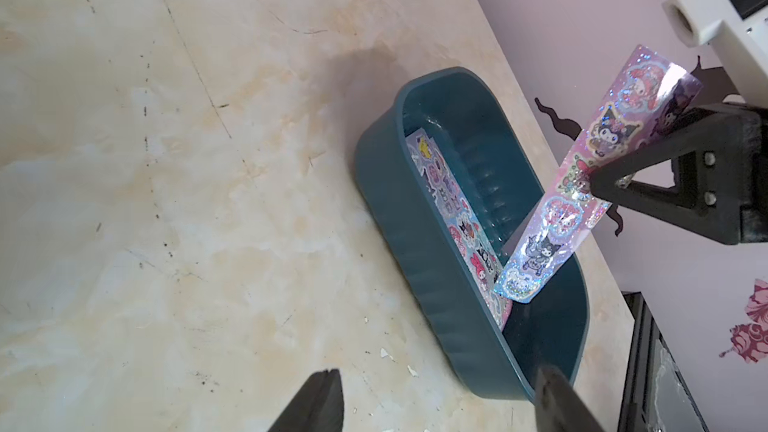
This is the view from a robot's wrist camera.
Question: How far must I push the gripper forward so the fingertips line up with the dark teal storage box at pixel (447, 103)? A rough figure will do. Write numbers in words.
Answer: thirty centimetres

Question: Can you confirm the dark teal storage box lies to the right of the end effector? True or false?
Answer: true

